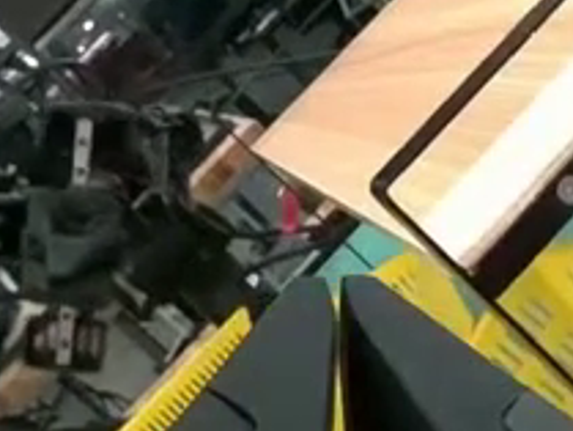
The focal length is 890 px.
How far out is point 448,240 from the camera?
22.6 centimetres

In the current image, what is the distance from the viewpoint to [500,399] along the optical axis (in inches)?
2.97

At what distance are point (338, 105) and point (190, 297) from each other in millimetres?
325

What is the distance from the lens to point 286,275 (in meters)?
0.79

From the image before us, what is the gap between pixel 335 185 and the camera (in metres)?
0.39

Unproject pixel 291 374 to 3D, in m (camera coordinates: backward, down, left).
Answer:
(-0.079, 0.014, 0.000)

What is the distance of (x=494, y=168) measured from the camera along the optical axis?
240 millimetres

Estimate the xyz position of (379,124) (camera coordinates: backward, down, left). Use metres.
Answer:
(-0.403, -0.041, -0.042)

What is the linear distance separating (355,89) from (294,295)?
407 millimetres

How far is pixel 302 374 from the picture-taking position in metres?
0.08

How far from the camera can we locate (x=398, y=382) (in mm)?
79

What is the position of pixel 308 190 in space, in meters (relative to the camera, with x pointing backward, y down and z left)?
(-0.446, -0.013, -0.011)

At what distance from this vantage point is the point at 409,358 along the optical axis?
83 mm

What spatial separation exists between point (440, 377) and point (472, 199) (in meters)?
0.16

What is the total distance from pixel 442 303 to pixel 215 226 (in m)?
0.33

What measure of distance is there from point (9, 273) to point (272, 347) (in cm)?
57.1

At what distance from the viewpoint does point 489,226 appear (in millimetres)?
223
